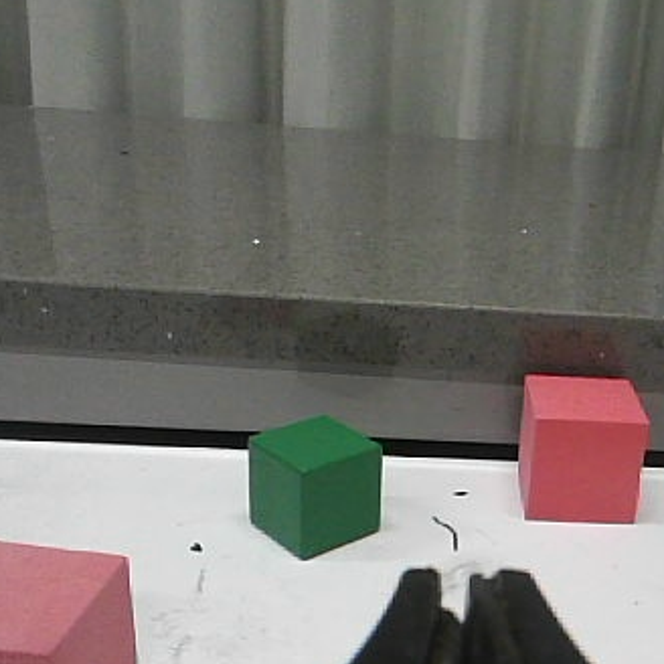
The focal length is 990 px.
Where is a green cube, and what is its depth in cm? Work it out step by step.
Pixel: (316, 470)
Edge pixels: (315, 418), (315, 553)
Size in pixels = 553 - 418 = 135 px
Actual size ≈ 7.0 cm
Depth = focal length * actual size / size in pixels = 990 * 7.0 / 135 = 51.3 cm
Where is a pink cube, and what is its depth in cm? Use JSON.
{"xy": [5, 662], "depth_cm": 31.7}
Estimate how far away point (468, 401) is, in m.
0.58
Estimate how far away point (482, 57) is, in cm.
110.9
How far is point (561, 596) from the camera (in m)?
0.47
